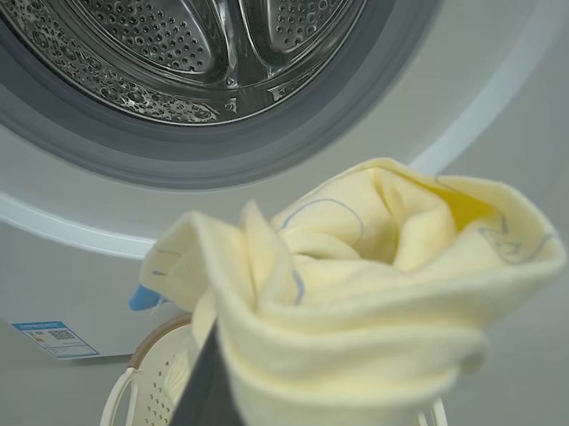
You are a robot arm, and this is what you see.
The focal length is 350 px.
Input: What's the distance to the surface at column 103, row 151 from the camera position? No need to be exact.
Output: The camera is 26 centimetres from the surface at column 103, row 151.
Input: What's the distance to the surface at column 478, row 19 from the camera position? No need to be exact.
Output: The camera is 21 centimetres from the surface at column 478, row 19.
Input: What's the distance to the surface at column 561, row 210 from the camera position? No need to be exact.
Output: The camera is 62 centimetres from the surface at column 561, row 210.
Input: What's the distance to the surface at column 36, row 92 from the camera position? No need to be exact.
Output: The camera is 25 centimetres from the surface at column 36, row 92.
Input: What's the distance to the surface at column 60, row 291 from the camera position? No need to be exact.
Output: The camera is 35 centimetres from the surface at column 60, row 291.
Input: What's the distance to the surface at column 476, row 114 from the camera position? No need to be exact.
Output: The camera is 25 centimetres from the surface at column 476, row 114.
